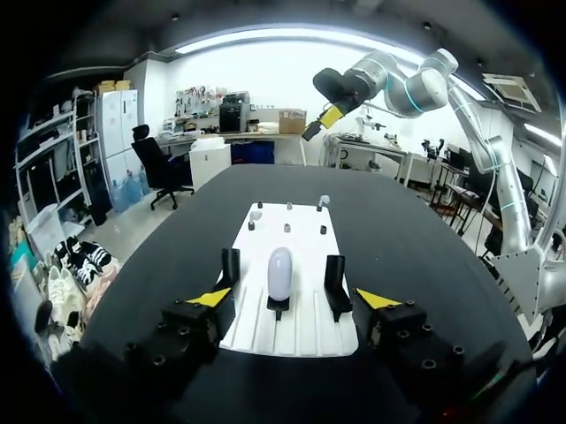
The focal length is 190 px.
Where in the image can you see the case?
[280,273]

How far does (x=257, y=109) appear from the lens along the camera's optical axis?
251.7 cm

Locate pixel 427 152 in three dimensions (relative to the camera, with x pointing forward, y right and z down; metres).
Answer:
(2.321, 2.133, -1.141)

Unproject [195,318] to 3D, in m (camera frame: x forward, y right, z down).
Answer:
(0.060, -0.041, 0.039)

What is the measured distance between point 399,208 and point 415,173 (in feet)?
10.931

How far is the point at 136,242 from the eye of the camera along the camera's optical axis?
4.362 ft

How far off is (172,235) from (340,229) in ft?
1.033

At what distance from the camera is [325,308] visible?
0.187 meters

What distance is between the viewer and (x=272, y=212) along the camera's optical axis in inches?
14.27

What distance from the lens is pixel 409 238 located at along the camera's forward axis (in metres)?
0.326

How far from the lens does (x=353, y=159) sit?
301.0cm

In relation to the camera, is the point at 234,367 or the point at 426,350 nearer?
the point at 426,350

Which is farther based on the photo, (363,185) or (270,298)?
(363,185)

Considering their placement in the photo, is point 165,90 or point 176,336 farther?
point 165,90

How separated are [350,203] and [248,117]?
2.710 metres

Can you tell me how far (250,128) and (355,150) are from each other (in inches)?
69.14

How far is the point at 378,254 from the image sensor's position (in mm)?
282

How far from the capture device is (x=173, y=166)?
1.798 m
